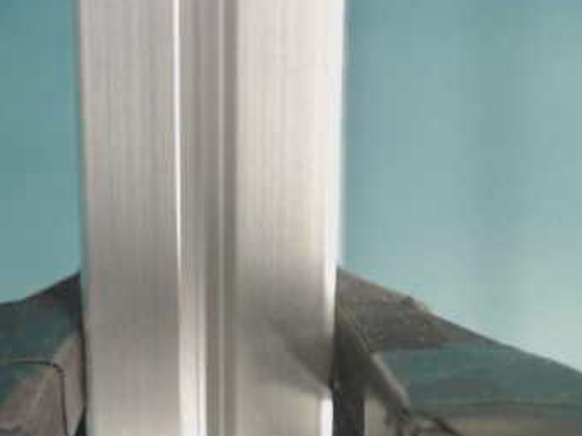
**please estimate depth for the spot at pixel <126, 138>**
12.3 centimetres

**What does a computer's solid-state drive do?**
It stores files and programs on flash memory, keeping them even when the power is off.

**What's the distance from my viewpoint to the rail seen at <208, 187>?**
12.6 centimetres

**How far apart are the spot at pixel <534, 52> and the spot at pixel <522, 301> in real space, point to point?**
10.1 centimetres

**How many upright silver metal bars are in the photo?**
There is one upright silver metal bar.

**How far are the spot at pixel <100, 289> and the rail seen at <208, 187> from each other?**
1.7 centimetres

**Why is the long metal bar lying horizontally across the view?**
The bar isn't horizontal; it stands upright in the view.

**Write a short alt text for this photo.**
Close-up of a grooved silver metal profile between two dark gripper fingers, with a plain teal background.

